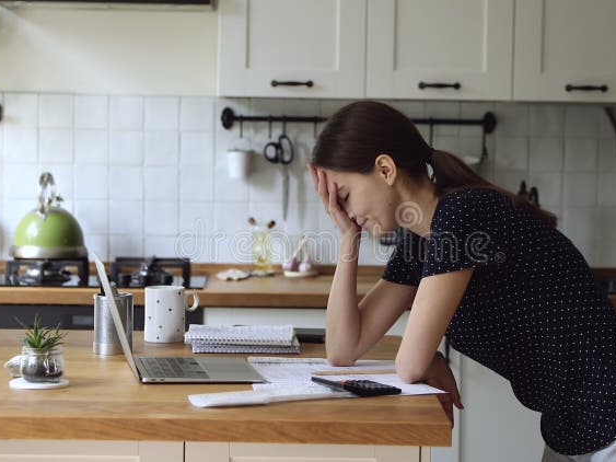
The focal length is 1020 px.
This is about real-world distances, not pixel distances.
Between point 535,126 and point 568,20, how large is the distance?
520mm

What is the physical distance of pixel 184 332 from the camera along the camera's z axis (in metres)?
2.37

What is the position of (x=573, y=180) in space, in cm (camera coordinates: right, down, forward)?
(104, -20, 396)

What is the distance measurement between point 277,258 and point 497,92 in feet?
3.52

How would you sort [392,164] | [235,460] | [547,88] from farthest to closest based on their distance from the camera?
[547,88] → [392,164] → [235,460]

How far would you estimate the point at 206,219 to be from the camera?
157 inches

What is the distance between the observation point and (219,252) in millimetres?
3991

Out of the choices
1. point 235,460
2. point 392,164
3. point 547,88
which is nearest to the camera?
point 235,460

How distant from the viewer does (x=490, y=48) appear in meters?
3.54

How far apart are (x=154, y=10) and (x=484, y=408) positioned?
1.92m

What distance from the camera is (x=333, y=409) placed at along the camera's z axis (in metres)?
1.73

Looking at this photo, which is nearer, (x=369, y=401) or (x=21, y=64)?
(x=369, y=401)

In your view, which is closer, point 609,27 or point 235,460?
point 235,460

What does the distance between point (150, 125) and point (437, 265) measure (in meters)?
2.33

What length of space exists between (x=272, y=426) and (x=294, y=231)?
7.77 ft

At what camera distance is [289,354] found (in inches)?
89.0

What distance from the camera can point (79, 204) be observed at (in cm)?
398

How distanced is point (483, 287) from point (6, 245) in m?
2.56

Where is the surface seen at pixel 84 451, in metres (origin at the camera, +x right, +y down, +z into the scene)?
(-0.37, 0.36, 1.69)

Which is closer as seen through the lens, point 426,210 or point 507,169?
point 426,210

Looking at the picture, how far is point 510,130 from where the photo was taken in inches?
156

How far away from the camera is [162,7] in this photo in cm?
368

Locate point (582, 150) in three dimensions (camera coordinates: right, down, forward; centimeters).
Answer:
(107, -31, 396)
